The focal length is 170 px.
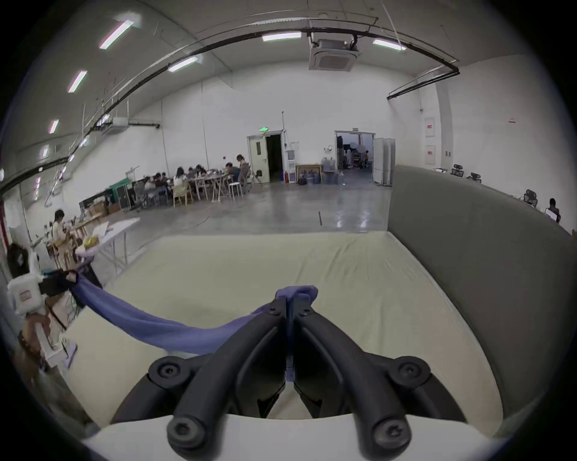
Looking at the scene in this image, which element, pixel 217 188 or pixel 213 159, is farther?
pixel 213 159

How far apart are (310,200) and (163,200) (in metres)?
5.10

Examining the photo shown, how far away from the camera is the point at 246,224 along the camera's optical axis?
2.94m

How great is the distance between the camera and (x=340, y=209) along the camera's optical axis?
339.9 centimetres

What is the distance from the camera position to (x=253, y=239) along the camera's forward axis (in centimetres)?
119.3

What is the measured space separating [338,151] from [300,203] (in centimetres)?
439.9

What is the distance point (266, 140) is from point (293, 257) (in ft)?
22.36

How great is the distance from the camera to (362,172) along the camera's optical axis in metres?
7.30

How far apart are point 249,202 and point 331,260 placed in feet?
12.64

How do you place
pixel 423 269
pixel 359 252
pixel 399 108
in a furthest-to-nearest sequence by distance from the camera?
pixel 399 108, pixel 359 252, pixel 423 269

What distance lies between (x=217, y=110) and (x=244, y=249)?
7.54 m

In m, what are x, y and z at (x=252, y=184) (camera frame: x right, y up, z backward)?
(-1.449, 1.881, -6.627)

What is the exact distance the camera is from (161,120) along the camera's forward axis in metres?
5.71

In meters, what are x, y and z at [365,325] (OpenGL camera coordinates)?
(0.273, -0.336, -0.506)

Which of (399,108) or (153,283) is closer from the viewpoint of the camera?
(153,283)

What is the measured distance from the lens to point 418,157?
5.85 metres

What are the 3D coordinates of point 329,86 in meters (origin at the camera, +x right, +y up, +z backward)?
(1.654, 5.788, -5.119)

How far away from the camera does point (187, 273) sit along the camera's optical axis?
2.759 feet

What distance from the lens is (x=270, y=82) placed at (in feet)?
16.99

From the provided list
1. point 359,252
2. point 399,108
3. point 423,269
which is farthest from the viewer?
point 399,108

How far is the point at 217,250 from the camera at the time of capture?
107.2 centimetres

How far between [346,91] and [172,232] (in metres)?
7.64

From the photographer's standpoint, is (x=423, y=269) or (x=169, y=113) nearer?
(x=423, y=269)
